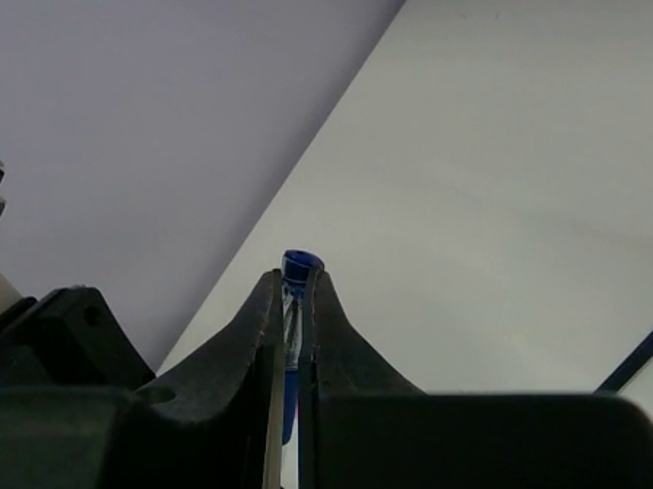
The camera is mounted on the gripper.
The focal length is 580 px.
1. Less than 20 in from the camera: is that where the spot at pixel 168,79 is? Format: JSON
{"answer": false}
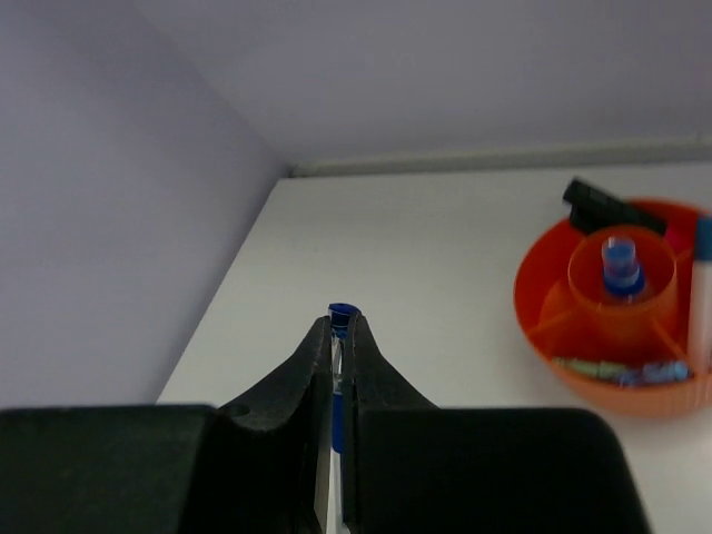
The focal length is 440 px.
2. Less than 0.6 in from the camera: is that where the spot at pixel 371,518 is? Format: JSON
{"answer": false}
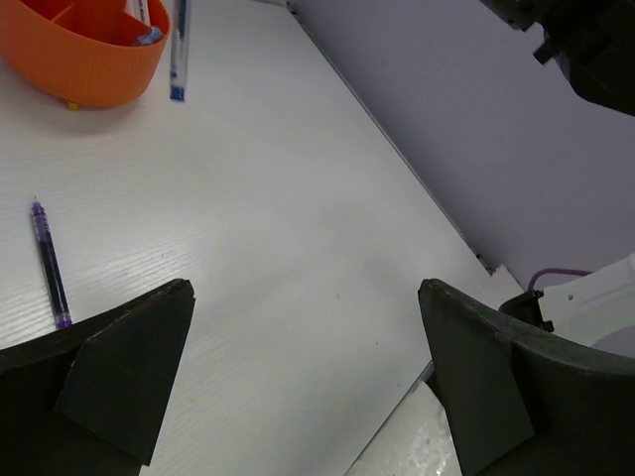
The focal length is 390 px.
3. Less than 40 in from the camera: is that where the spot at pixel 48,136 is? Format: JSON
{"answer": true}
